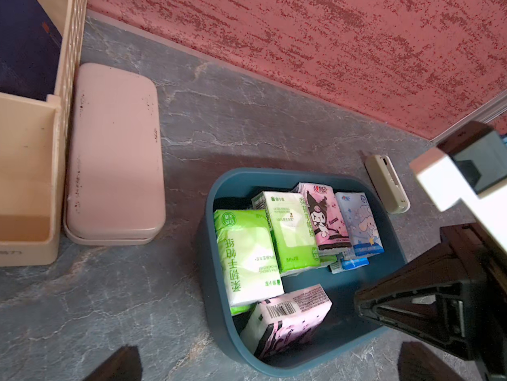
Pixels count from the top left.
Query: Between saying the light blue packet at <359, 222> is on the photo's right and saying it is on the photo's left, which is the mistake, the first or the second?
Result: the second
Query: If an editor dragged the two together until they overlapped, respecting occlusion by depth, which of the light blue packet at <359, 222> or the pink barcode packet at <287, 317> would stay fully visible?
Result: the pink barcode packet
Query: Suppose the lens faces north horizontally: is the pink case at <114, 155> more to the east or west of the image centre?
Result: west
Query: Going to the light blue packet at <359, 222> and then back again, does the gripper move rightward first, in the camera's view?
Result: yes
